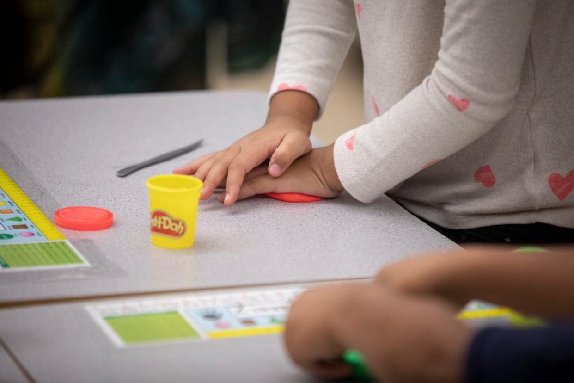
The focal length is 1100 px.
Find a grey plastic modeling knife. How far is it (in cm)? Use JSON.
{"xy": [159, 159], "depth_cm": 138.1}
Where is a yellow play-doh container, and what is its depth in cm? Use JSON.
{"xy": [173, 209], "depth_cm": 110.8}
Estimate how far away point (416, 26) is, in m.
1.288
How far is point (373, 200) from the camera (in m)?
1.283
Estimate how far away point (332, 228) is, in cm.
119.9
